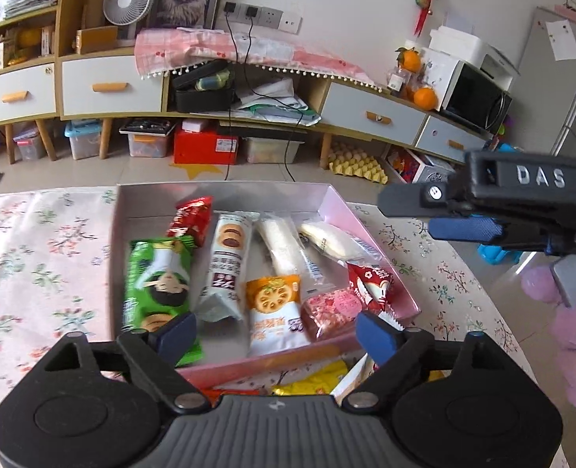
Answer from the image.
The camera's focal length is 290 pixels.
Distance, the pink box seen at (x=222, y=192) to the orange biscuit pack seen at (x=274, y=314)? They're about 14.9 cm apart.
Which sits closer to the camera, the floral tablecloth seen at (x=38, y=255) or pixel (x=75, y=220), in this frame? That's the floral tablecloth seen at (x=38, y=255).
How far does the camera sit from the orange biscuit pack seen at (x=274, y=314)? About 22.2 cm.
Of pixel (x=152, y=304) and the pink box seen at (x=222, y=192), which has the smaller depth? Looks like pixel (x=152, y=304).
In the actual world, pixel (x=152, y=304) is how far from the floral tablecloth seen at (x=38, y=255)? 16.4 cm or so.
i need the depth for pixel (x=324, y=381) Roughly 19.5 cm.
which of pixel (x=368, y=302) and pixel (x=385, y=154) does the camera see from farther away The farther one is pixel (x=385, y=154).
